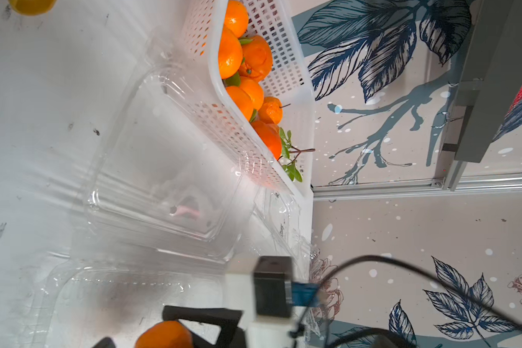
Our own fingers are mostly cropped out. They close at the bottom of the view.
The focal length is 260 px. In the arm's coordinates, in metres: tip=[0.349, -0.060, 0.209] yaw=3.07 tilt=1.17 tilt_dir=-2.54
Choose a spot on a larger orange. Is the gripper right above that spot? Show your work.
Larger orange: pixel (231, 51)
Where the gripper would land: (5, 295)
Gap right in the picture ≈ 0.197 m
Gap up in the picture ≈ 0.281 m
Picture right, in the arm's axes = (cos(yaw), sin(yaw)) = (cos(3.07), sin(3.07)) = (-0.997, 0.072)
Picture up, in the arm's axes = (-sin(yaw), cos(yaw)) = (-0.072, -0.997)
Move = gap right × picture right + gap up × picture up = 0.197 × (-0.997, 0.072) + 0.281 × (-0.072, -0.997) = (-0.217, -0.266) m
Target = tip + move = (0.349, -0.060) + (-0.217, -0.266) = (0.132, -0.326) m
Distance to move = √((-0.217)² + (-0.266)²) = 0.343 m
Lined up (within 0.02 m)? 0.343 ≥ 0.02, so no
